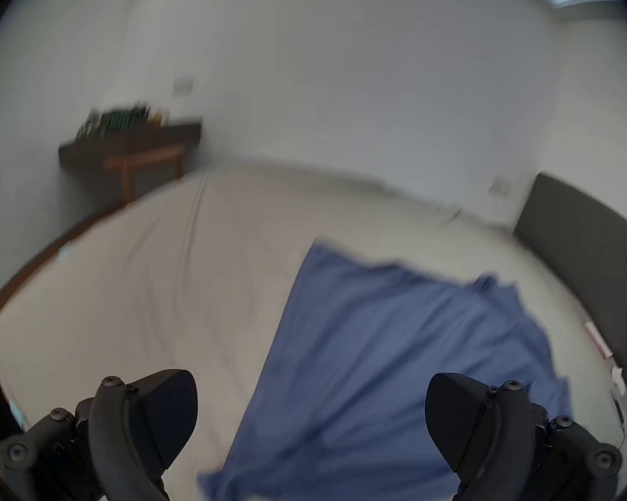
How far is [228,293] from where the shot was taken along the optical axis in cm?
38.7

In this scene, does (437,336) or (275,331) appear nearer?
(275,331)

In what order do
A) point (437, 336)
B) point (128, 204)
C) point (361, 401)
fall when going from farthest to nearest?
point (128, 204)
point (437, 336)
point (361, 401)

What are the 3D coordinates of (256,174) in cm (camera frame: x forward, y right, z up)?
(108.5, -28.7, 38.8)

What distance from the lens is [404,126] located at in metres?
1.095

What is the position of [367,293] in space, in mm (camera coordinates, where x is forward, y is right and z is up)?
(458, 113, -88)

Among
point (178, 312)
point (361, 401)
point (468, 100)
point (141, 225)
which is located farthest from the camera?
point (468, 100)

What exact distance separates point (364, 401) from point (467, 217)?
1.425 metres

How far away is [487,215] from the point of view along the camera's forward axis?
48.94 inches

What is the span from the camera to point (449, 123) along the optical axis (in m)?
1.028

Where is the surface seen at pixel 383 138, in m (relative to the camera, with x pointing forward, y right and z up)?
(1.152, 0.390, 0.640)

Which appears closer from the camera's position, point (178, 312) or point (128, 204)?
point (178, 312)

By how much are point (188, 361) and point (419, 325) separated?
0.408 metres

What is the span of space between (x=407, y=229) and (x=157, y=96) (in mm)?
1801

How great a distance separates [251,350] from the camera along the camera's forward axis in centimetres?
29.9

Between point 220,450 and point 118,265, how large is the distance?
16.96 inches

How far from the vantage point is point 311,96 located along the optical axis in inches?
42.78

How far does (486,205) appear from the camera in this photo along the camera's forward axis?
121.2cm

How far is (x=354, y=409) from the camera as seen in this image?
0.247m

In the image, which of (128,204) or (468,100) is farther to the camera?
(468,100)

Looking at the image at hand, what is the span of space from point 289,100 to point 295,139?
9.56 inches

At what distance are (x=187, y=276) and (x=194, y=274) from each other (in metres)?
0.016

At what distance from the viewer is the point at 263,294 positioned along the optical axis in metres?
0.402
